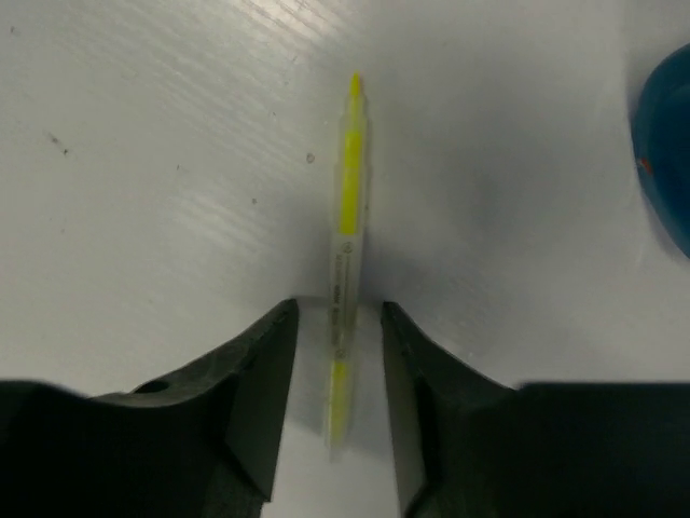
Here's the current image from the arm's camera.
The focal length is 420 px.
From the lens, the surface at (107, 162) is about 12.9 cm away.
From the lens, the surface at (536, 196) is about 13.2 cm away.
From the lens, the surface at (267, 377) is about 10.0 cm away.
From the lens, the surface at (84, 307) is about 15.0 cm away.
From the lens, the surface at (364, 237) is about 13.8 cm away.
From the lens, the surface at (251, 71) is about 11.8 cm away.
